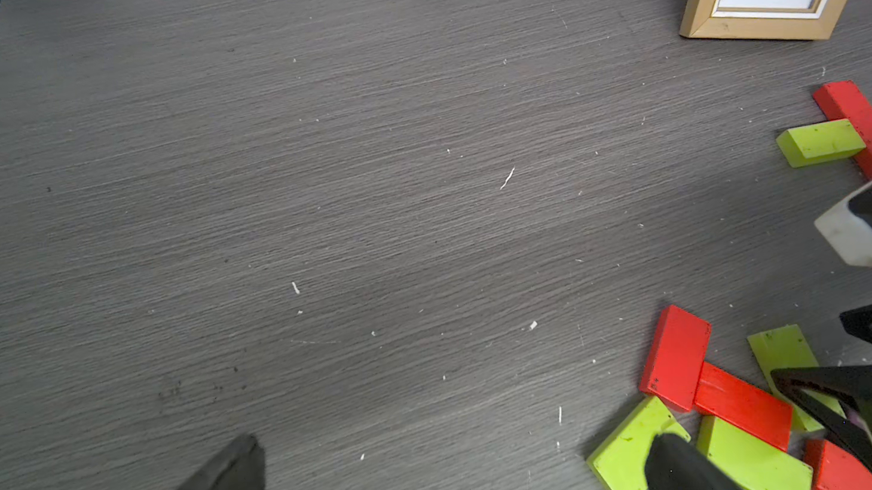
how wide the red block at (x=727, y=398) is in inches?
1.1
